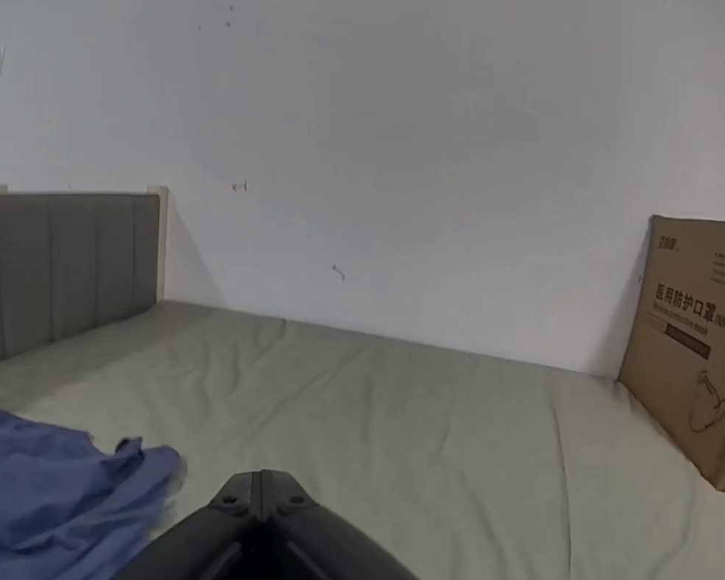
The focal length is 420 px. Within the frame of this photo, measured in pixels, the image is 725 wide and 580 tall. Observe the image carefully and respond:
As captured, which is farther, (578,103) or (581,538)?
(578,103)

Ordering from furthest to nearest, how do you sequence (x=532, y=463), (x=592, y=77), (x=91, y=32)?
(x=91, y=32) > (x=592, y=77) > (x=532, y=463)

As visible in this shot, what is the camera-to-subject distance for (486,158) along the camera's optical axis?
3.645 feet

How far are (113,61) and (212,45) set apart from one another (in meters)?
0.406

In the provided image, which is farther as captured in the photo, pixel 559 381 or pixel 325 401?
pixel 559 381

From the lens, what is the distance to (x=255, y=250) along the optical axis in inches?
48.33

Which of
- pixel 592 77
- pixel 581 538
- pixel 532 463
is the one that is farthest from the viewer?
pixel 592 77

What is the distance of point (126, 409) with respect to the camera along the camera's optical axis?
57.5cm

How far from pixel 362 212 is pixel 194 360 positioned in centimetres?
62.6

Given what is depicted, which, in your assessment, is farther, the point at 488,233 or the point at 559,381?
the point at 488,233

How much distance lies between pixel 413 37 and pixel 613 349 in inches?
42.26

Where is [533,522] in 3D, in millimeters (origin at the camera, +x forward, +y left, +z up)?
(484, -247, -301)

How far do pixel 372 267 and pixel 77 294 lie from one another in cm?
80.0

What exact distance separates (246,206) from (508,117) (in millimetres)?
810

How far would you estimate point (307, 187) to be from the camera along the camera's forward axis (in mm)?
1179

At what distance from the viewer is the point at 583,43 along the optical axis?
1001mm

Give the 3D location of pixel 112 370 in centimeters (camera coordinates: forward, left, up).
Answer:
(69.9, 48.3, -15.9)

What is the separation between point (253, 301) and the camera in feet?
4.113

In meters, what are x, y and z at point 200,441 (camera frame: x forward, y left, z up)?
(0.543, 0.228, -0.221)

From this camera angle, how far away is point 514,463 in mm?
628

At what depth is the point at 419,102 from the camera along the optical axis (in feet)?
3.612

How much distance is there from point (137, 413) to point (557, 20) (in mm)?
1434

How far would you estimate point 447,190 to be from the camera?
1140mm
